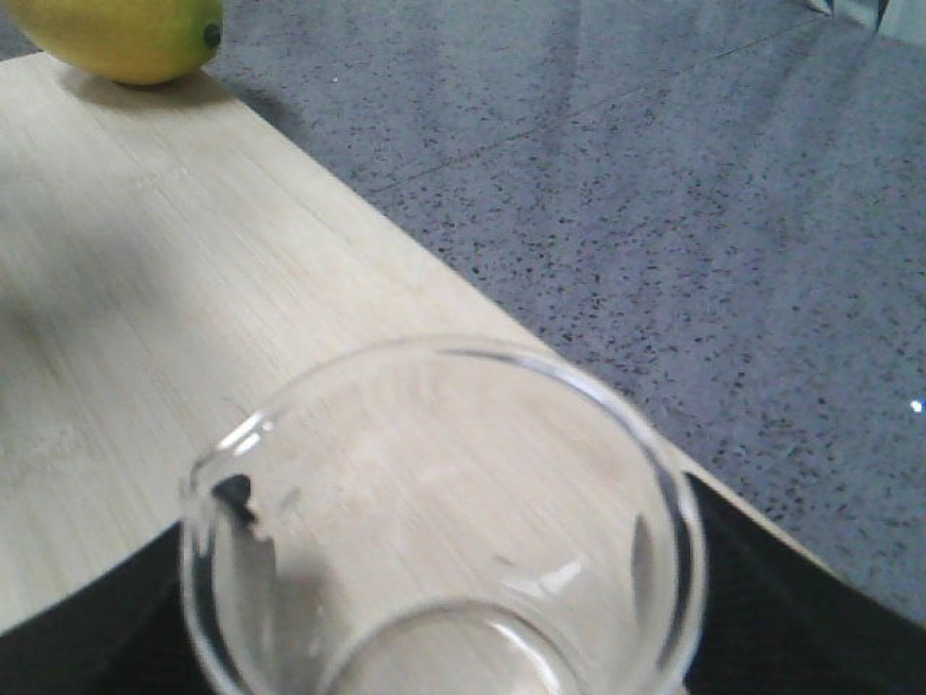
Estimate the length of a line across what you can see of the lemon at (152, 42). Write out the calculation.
Real span ≈ 6.3 cm
Edges: (35, 42), (219, 42)
Span in pixels = 219 - 35 = 184 px
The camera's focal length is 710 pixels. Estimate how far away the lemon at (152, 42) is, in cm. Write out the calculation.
Depth = focal length · real span / span in pixels = 710 · 6.3 / 184 = 24.3 cm
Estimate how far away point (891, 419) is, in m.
0.182
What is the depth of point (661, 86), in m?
0.337
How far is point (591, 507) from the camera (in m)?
0.140
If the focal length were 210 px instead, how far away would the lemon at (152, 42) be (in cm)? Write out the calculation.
Depth = focal length · real span / span in pixels = 210 · 6.3 / 184 = 7.2 cm
